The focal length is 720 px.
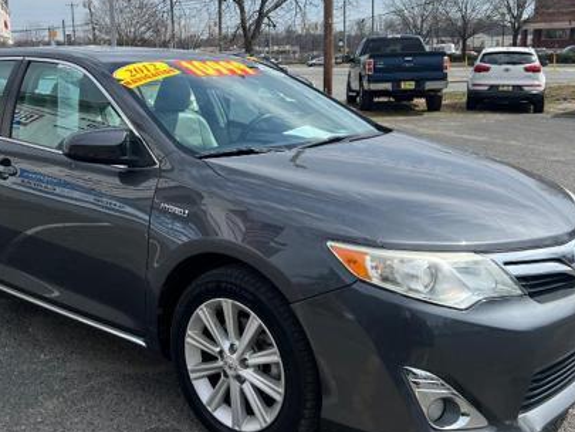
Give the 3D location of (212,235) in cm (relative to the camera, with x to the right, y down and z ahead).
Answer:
(-29, 7, 275)

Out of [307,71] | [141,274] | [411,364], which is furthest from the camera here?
[307,71]

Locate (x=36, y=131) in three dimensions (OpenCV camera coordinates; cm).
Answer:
(-128, -43, 358)

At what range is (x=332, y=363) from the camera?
2495 millimetres

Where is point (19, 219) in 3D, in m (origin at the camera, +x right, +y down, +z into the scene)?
(-1.35, 0.02, 3.54)

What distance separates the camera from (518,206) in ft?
9.34

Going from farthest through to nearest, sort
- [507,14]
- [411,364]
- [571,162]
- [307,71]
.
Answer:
[507,14] > [307,71] > [571,162] > [411,364]

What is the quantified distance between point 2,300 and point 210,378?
2.15 metres

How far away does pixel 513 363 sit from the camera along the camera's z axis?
7.95 feet

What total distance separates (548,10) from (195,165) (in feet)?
268

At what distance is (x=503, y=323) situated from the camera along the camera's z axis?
7.88ft

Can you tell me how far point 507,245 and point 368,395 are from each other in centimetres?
71

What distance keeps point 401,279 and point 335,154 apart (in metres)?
1.01

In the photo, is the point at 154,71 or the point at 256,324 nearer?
the point at 256,324

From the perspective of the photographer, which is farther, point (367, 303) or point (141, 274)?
point (141, 274)

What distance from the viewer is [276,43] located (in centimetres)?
6315

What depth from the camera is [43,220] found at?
11.2 feet

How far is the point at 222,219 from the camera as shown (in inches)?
108

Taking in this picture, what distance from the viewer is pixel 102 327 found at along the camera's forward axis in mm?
3283

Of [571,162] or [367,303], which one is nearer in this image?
[367,303]

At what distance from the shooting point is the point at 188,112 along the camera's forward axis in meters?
3.36

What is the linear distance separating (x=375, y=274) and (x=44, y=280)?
6.03ft

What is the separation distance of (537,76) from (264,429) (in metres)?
16.4
